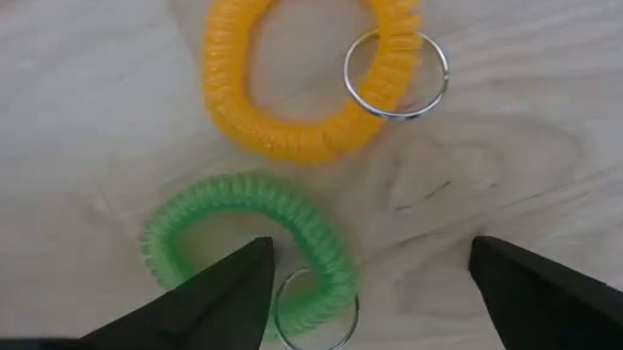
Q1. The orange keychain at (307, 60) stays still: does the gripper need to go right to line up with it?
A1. no

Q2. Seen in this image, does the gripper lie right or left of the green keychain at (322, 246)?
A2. right

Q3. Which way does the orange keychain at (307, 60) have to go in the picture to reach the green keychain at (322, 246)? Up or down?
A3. down

